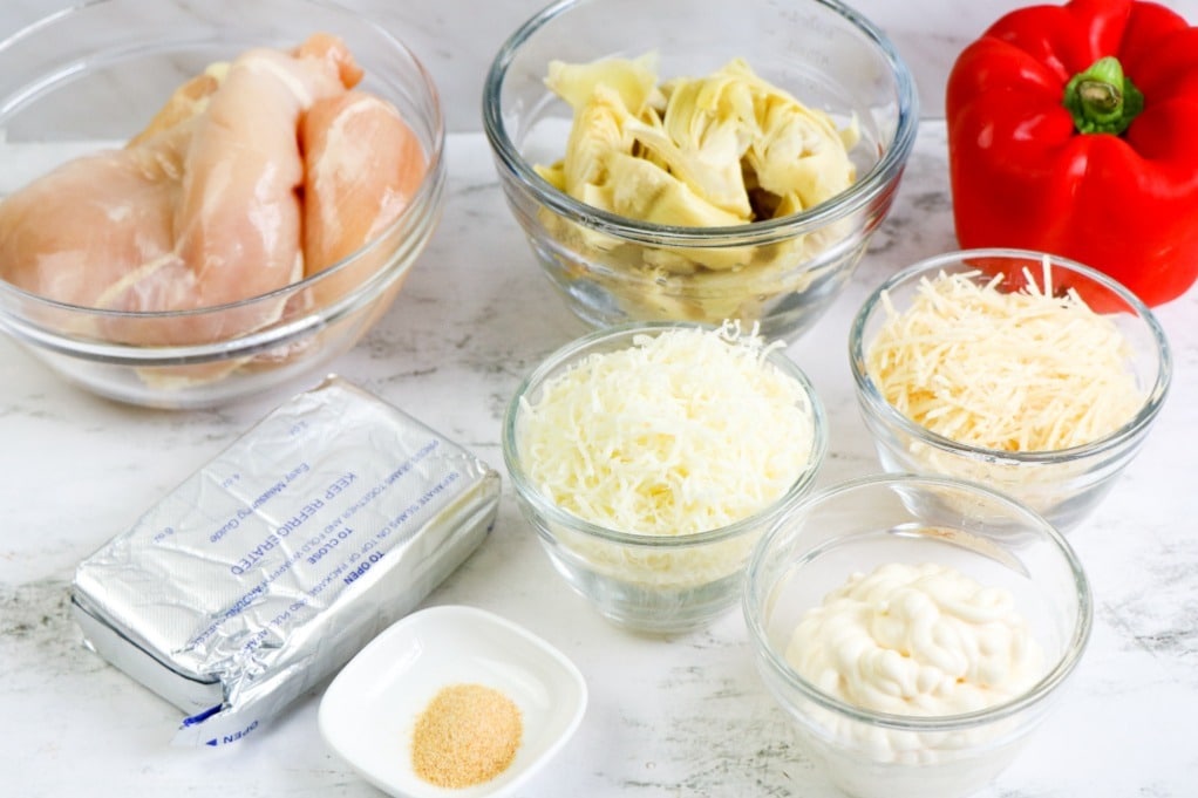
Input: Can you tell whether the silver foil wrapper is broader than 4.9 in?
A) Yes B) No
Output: B
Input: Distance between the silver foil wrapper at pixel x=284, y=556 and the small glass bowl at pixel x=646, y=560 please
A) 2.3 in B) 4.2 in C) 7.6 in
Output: B
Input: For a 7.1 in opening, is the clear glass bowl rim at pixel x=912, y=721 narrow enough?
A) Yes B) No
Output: A
